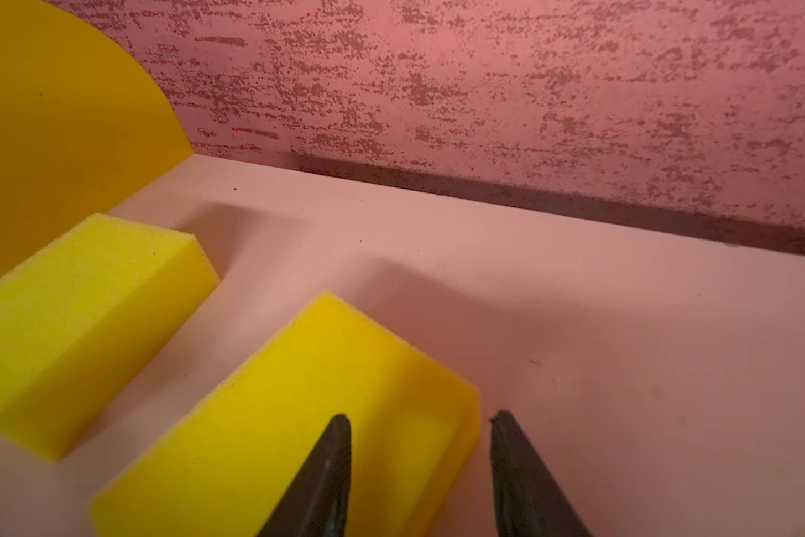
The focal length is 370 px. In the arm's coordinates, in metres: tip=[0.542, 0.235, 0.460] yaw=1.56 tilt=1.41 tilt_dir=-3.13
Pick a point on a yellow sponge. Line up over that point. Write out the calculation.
Yellow sponge: pixel (40, 348)
Where the gripper would land: (413, 449)
Offset right in the picture ~ -0.131 m
Offset up in the picture ~ 0.036 m
Picture right, in the arm's axes = (cos(yaw), sin(yaw)) = (cos(1.56), sin(1.56)) = (0.011, 1.000)
Picture up, in the arm's axes = (-sin(yaw), cos(yaw)) = (-1.000, 0.011)
Move = offset right * picture right + offset up * picture up = -0.131 * (0.011, 1.000) + 0.036 * (-1.000, 0.011) = (-0.037, -0.131) m
Goal = tip + move = (0.542, 0.235) + (-0.037, -0.131) = (0.505, 0.104) m
Distance to move = sqrt((-0.037)**2 + (-0.131)**2) = 0.136 m
Lined up before the move (within 0.02 m)? 0.136 >= 0.02, so no
